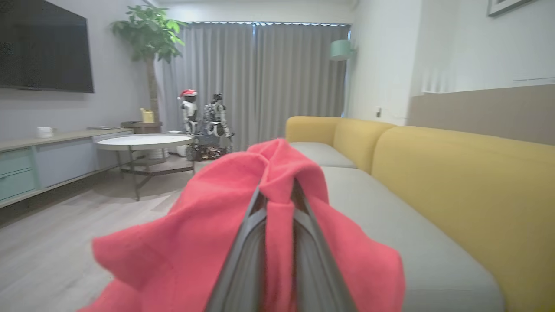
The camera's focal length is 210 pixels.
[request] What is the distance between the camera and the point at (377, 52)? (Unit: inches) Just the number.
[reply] 87.3
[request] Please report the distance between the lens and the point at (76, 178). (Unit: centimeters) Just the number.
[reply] 168.9
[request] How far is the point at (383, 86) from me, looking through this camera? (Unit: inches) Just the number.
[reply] 81.0
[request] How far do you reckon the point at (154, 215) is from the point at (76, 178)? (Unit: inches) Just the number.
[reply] 33.8
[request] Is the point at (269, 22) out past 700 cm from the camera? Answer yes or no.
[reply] No
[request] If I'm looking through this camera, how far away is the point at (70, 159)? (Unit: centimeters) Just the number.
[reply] 164.6
